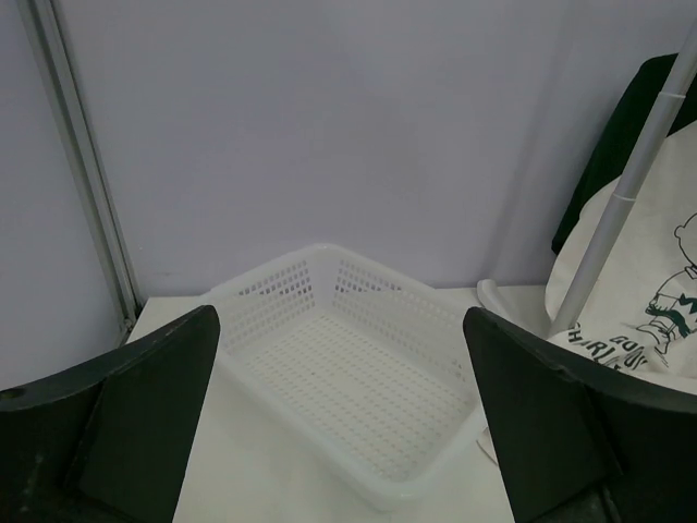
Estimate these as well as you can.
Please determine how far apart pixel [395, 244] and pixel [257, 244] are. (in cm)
22.1 cm

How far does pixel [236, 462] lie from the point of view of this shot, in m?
0.449 m

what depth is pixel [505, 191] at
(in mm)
662 mm

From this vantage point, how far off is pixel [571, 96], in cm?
59.3 cm

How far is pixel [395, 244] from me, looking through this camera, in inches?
27.3 in

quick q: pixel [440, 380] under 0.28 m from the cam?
no

